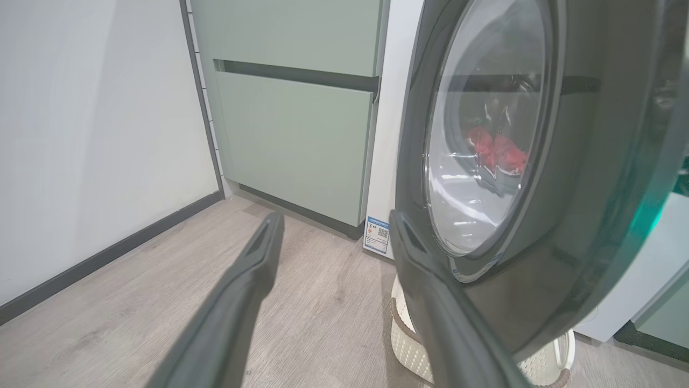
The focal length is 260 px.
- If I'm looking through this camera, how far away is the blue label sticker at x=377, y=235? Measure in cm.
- 76.5 centimeters
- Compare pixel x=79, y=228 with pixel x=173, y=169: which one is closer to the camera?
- pixel x=79, y=228
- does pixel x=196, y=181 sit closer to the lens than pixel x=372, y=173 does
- no
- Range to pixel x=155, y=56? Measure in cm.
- 70.3 centimeters
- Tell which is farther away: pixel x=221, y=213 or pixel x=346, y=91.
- pixel x=221, y=213
